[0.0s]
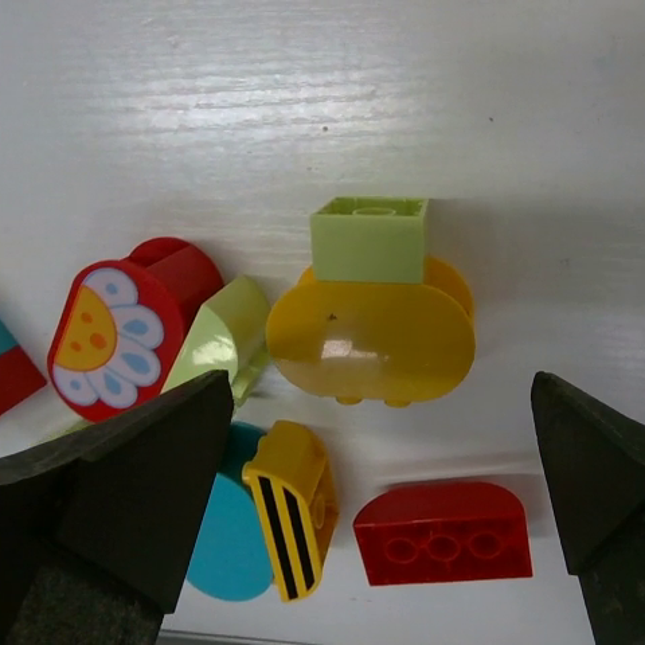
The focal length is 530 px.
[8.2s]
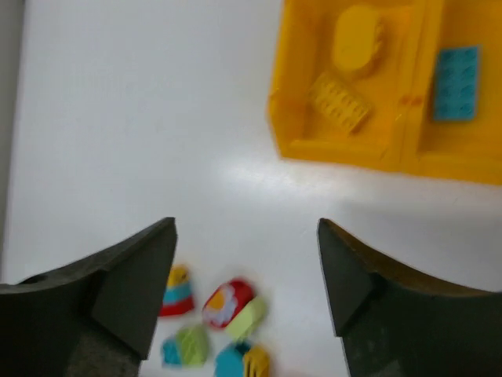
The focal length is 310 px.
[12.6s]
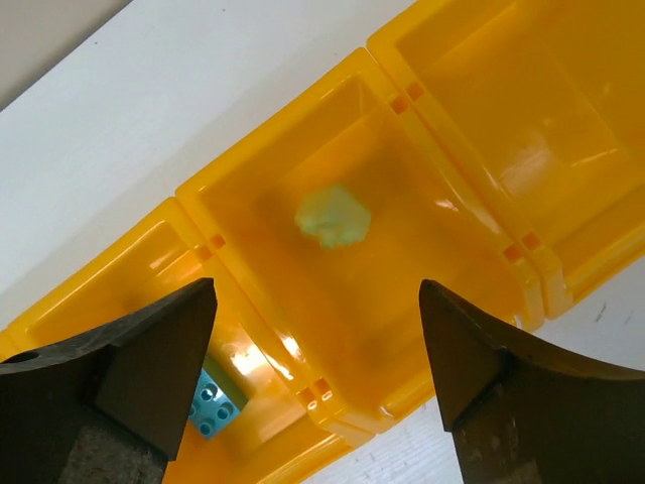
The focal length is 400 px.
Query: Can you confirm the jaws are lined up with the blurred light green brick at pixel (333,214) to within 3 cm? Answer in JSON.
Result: {"answer": false}
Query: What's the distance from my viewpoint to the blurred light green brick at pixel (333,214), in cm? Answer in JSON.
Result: {"answer_cm": 25.9}
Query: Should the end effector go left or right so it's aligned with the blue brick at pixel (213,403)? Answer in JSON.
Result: {"answer": "left"}
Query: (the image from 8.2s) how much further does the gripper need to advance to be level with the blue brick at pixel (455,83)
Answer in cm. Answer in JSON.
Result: {"answer_cm": 17.4}
